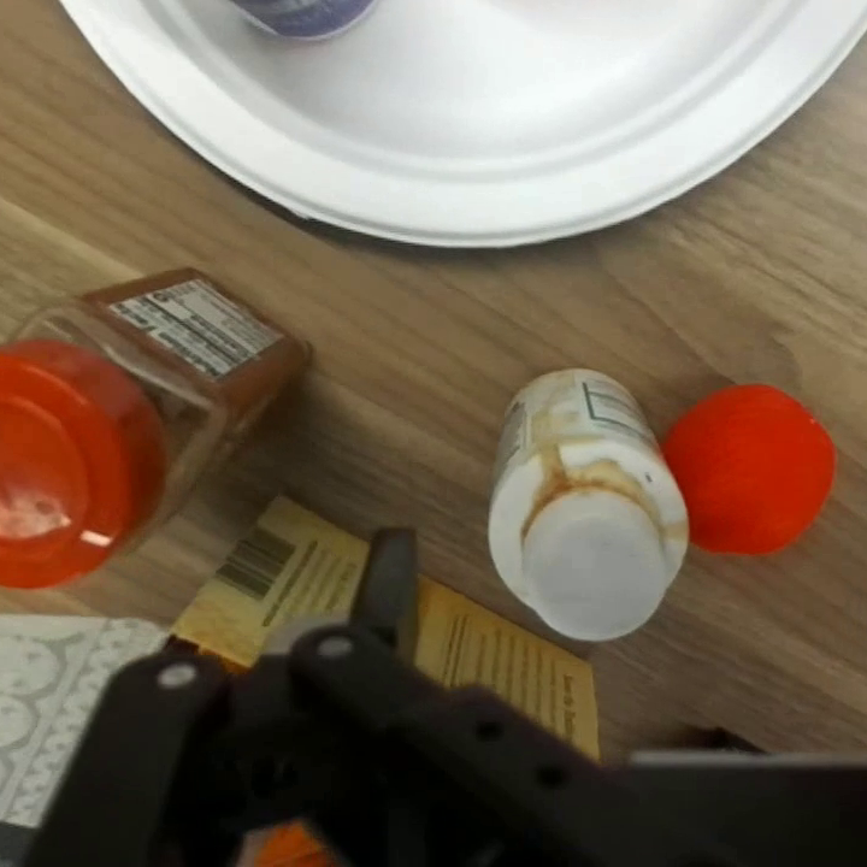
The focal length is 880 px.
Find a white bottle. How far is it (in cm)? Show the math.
Pixel: (589, 515)
Edge pixels: (490, 547), (666, 467)
Apparent span = sqrt((666 - 490)^2 + (547 - 467)^2) = 193 px
Real span ≈ 4.0 cm
Distance from the camera = focal length * real span / apparent span = 880 * 4.0 / 193 = 18.2 cm
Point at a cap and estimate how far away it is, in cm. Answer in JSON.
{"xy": [28, 431], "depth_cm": 14.9}
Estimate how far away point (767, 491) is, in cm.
21.3
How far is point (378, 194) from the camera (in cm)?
22.1
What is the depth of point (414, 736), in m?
0.090
